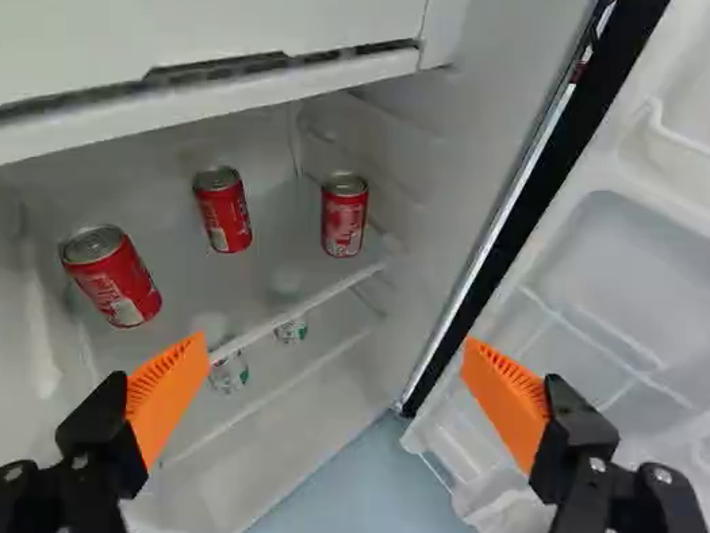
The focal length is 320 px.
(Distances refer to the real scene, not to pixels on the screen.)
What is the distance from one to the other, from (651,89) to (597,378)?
0.21 metres

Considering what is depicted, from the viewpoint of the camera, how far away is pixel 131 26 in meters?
0.14

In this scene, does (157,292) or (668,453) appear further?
(157,292)

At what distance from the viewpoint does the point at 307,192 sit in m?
0.55

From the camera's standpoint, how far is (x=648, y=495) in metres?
0.10

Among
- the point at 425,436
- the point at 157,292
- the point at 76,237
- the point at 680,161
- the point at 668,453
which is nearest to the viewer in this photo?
the point at 680,161

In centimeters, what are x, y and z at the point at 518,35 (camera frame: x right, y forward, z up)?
(12.5, 25.3, 17.7)

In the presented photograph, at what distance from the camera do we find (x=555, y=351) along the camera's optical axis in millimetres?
289

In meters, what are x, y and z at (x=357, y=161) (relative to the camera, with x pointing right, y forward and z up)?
(0.003, 0.459, 0.148)

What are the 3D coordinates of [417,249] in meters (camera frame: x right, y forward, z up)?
(0.085, 0.449, 0.023)

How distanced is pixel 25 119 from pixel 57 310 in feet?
0.76

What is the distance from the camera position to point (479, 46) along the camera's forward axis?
0.28m

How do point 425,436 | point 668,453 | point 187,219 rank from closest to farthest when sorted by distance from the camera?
1. point 668,453
2. point 187,219
3. point 425,436

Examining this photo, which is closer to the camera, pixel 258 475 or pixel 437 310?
pixel 437 310

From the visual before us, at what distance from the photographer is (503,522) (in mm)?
486

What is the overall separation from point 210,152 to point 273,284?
0.23 m

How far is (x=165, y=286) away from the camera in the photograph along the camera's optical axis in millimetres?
387

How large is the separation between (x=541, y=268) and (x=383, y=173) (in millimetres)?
234

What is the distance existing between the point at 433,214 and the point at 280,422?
1.637 feet

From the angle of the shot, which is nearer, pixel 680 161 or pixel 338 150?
pixel 680 161

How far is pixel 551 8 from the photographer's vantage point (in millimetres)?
231

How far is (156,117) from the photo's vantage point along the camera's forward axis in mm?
174

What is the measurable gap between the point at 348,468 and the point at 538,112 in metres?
0.65
